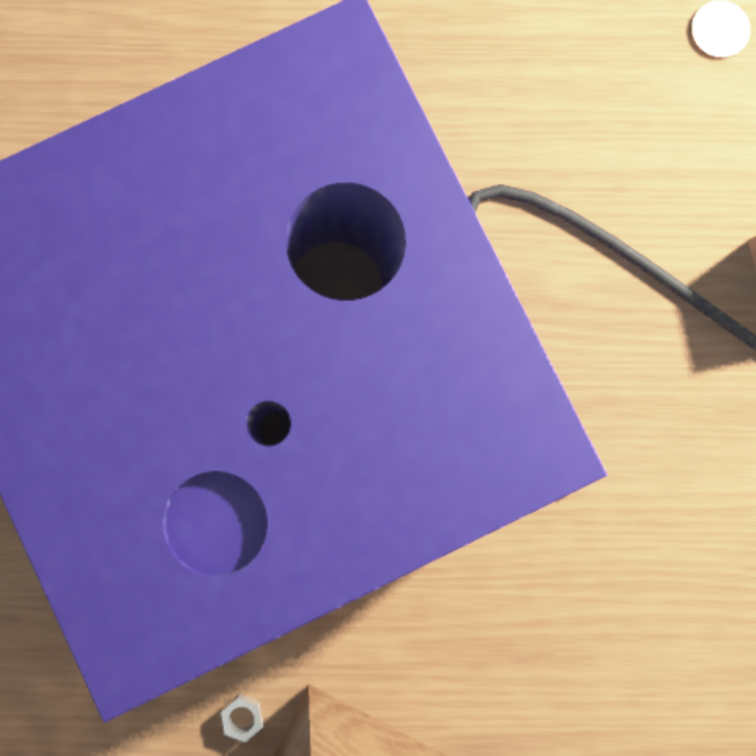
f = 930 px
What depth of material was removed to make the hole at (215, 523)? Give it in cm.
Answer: 0.5
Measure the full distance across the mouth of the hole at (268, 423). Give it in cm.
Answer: 1.3
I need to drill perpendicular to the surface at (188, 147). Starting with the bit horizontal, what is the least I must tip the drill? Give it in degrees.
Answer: 90
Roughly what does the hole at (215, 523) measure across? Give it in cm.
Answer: 2.8
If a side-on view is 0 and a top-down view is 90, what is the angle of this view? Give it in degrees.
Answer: 83
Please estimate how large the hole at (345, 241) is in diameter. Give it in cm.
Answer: 3.4
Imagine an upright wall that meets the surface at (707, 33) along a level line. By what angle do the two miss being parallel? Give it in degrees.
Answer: 90
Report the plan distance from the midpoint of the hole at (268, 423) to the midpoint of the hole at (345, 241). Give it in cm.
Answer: 5.5
